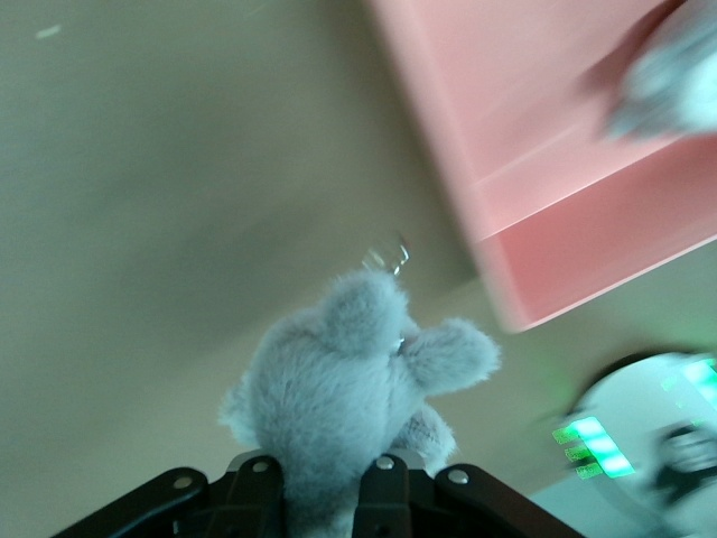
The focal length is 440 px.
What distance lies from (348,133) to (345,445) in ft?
0.749

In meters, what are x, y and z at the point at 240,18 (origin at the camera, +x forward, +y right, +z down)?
(0.249, -0.070, -0.146)

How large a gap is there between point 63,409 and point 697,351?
732mm

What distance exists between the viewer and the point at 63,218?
0.974ft

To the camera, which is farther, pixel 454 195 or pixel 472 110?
pixel 454 195

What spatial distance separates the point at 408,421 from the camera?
0.152 m

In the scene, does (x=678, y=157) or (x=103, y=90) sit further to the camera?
(x=678, y=157)

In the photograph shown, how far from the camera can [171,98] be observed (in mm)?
267

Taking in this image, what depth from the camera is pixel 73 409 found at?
404 mm

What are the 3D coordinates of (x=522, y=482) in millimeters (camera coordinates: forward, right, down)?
(688, 258, 339)

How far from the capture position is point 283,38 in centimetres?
25.9

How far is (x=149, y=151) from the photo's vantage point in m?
0.282

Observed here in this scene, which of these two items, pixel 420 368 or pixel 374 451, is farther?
pixel 420 368

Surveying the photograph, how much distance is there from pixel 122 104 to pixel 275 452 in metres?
0.239

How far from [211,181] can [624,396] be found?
1.714 ft

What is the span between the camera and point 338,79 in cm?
27.8

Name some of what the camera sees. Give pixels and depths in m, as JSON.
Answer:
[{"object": "grey plush toy", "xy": [348, 387], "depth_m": 0.132}]

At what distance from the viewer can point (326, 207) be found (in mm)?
331
